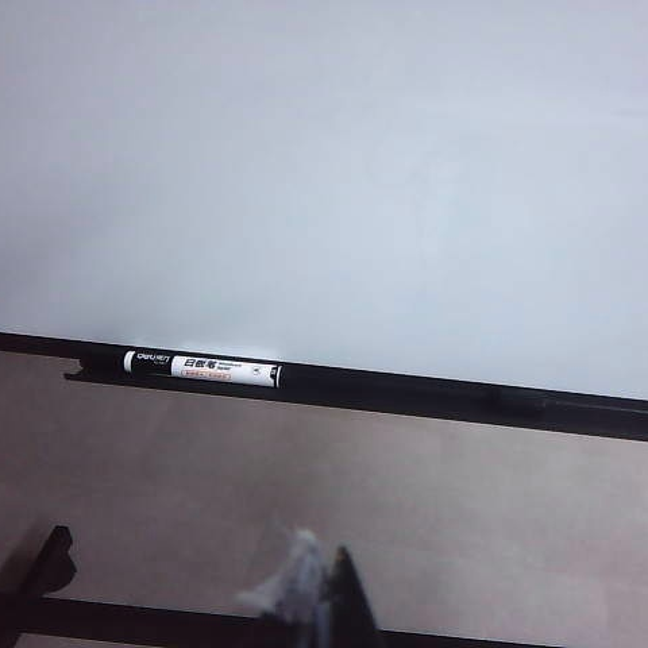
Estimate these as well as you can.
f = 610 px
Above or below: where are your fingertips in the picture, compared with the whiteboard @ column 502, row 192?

below

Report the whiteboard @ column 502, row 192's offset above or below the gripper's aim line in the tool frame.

down: 2.6 cm

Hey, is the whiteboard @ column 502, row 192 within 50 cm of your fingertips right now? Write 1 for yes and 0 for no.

1

